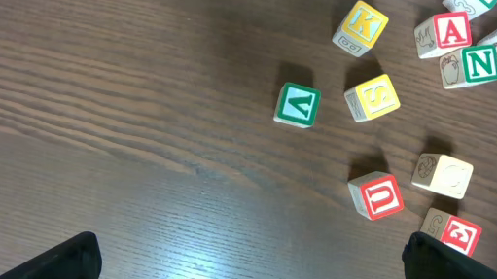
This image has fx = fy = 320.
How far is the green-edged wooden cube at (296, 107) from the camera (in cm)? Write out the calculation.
Actual size ~ 3.2 cm
Endpoints: (292, 124), (302, 86)
Apparent size = sqrt((302 - 292)**2 + (124 - 86)**2) = 39 px
Depth = focal length * actual size / apparent size = 320 * 3.2 / 39 = 26.3 cm
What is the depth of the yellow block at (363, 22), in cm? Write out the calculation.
Actual size ~ 3.1 cm
Endpoints: (349, 13), (380, 34)
Apparent size = sqrt((380 - 349)**2 + (34 - 13)**2) = 37 px
Depth = focal length * actual size / apparent size = 320 * 3.1 / 37 = 26.8 cm
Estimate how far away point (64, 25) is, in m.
0.28
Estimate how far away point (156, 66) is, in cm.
28.6
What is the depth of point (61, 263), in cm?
7.8
